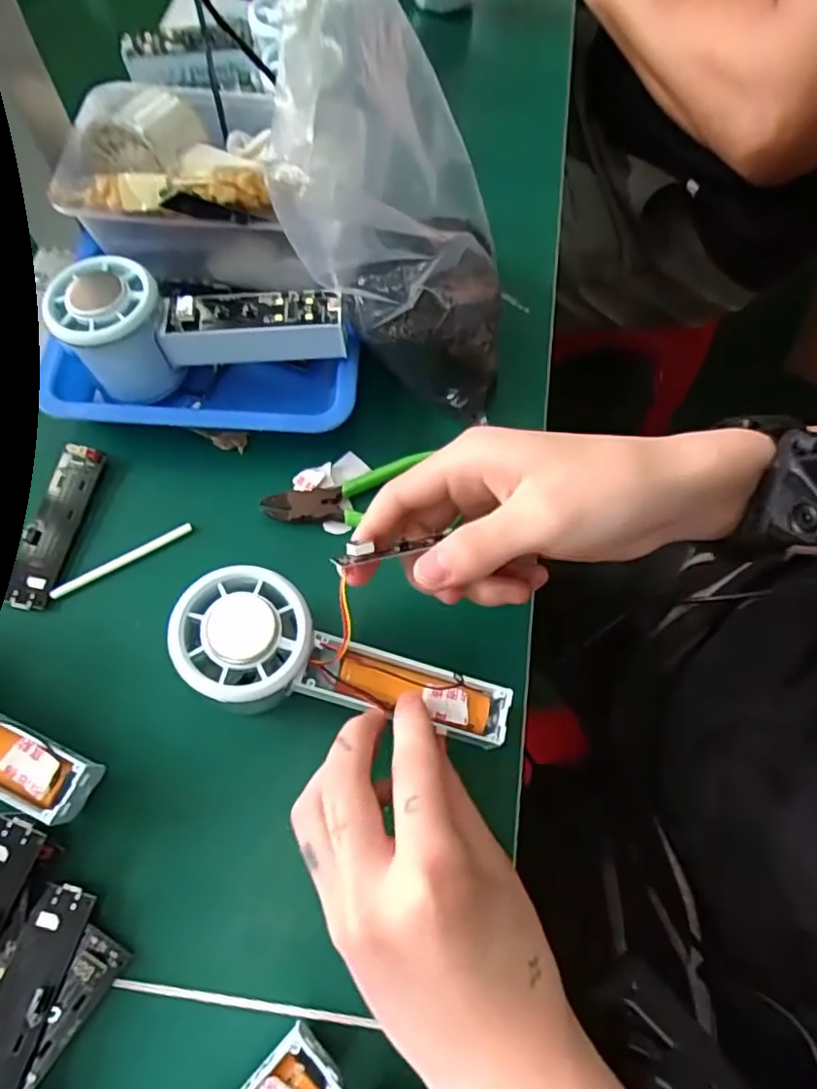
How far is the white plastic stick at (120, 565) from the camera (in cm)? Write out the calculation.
Opposite edges: (49, 597), (192, 526)
Real size: about 8.5 cm
Apparent size = sqrt((192 - 49)^2 + (597 - 526)^2) = 160 px
Focal length: about 620 px
Depth = focal length * real size / apparent size = 620 * 8.5 / 160 = 32.9 cm
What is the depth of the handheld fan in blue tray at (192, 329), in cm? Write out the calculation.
Opposite edges: (41, 306), (346, 358)
Real size: about 17.4 cm
Apparent size = sqrt((346 - 41)^2 + (358 - 306)^2) = 309 px
Depth = focal length * real size / apparent size = 620 * 17.4 / 309 = 34.9 cm
